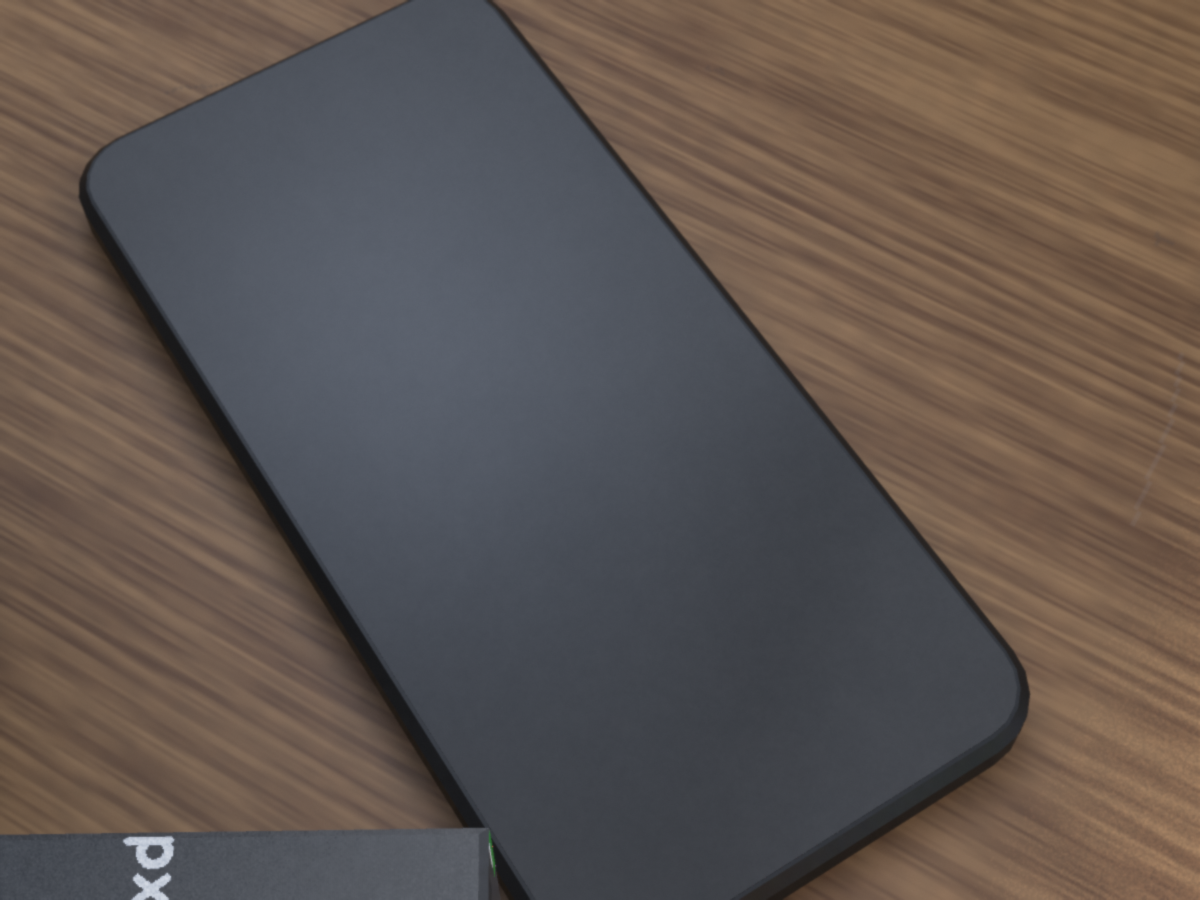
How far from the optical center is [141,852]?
0.576 feet

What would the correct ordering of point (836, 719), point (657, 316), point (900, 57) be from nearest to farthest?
point (836, 719) < point (657, 316) < point (900, 57)

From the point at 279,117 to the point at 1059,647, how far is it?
0.14 meters

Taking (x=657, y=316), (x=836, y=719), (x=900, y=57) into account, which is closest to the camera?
(x=836, y=719)

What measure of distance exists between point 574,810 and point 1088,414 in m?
0.10

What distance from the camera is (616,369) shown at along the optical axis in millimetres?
298

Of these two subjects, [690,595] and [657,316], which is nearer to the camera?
[690,595]

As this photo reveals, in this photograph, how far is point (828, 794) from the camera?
0.873 feet

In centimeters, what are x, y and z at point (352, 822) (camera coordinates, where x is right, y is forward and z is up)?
(-3.2, 27.3, -4.9)

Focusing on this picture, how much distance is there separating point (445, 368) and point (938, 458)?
72 mm

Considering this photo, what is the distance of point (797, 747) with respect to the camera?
0.27m

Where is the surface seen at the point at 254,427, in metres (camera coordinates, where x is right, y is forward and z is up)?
(-0.049, 0.293, 0.003)

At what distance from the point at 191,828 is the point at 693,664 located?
6.9 cm

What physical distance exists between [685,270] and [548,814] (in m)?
0.09

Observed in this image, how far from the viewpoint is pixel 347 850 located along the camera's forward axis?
0.17m

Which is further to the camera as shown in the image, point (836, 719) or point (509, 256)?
point (509, 256)

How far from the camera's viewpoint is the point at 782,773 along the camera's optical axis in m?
0.27

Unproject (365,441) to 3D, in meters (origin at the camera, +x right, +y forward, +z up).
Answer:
(-0.033, 0.292, 0.001)

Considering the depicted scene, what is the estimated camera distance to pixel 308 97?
322 mm

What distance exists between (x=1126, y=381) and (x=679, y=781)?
94 mm

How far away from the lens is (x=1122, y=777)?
0.28 m

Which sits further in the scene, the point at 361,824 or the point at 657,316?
the point at 657,316

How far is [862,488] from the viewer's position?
11.33 inches
